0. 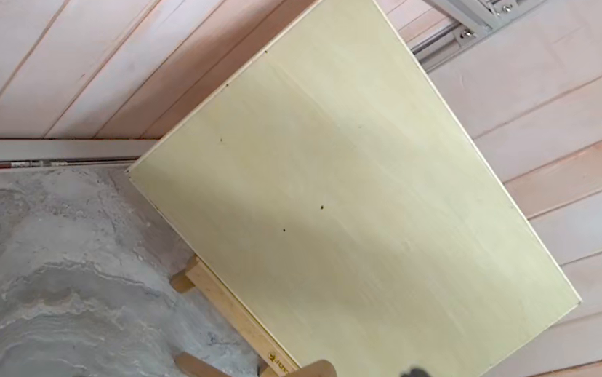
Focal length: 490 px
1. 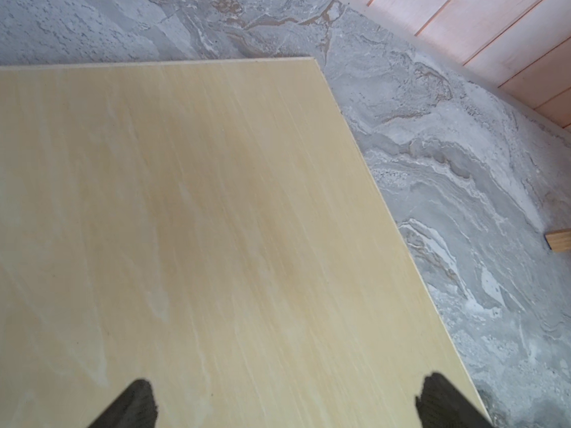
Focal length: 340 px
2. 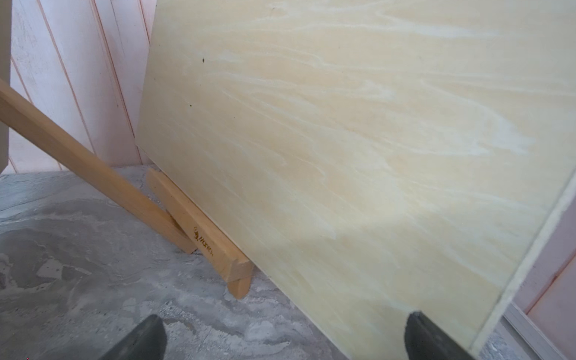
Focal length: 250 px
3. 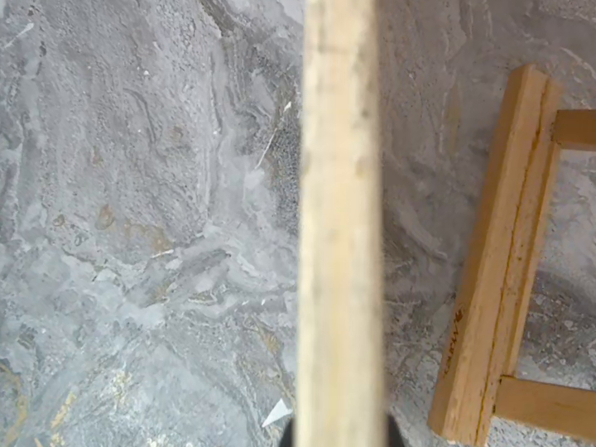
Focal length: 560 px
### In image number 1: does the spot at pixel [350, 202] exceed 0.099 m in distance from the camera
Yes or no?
Yes

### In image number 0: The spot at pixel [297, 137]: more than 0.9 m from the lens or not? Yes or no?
No

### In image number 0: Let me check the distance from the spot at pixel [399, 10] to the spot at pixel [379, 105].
Estimated: 0.207 m.

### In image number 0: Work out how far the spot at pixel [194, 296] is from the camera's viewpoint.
Around 0.569 m.

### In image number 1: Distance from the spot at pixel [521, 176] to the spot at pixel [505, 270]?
Somewhere around 0.111 m.

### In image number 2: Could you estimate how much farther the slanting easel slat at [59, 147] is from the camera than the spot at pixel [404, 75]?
Just about 0.055 m.

